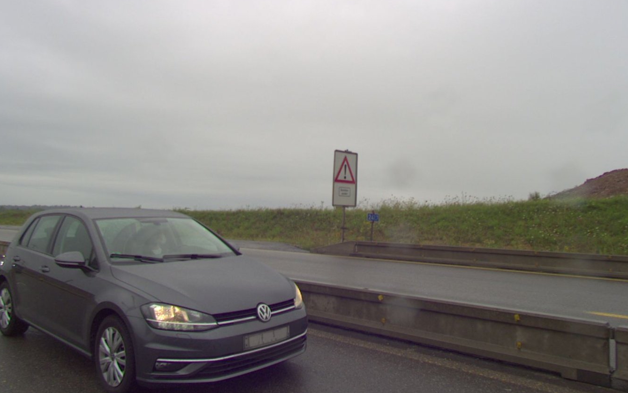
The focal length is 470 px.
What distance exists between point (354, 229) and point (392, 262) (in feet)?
38.3

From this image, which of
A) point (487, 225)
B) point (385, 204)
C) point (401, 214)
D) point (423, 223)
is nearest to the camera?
point (487, 225)

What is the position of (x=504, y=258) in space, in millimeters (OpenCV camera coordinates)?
(4705, 1500, 11608)

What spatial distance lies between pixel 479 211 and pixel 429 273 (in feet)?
38.9

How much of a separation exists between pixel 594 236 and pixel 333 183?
9318mm

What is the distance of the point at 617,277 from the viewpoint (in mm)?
9976

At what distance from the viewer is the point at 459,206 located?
2475 centimetres

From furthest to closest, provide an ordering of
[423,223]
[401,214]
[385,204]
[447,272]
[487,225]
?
[385,204], [401,214], [423,223], [487,225], [447,272]

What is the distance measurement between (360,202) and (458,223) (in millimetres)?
6067

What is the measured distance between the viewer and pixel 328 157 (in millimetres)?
17037

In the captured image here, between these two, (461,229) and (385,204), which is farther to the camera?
(385,204)

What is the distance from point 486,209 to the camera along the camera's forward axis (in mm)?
21786

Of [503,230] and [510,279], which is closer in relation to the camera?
[510,279]

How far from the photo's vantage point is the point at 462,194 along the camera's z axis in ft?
82.2

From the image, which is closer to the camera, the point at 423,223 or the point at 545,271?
the point at 545,271

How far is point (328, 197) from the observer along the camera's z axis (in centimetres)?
1716

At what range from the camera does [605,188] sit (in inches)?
1087

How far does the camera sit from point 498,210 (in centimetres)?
2096

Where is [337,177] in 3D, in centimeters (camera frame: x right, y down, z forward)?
(85, -67, 1702)

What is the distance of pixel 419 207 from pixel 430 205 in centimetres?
145

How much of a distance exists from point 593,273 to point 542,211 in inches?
394

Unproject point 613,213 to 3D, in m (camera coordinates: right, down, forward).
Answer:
(11.08, 0.61, 17.40)

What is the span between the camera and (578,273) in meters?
10.5
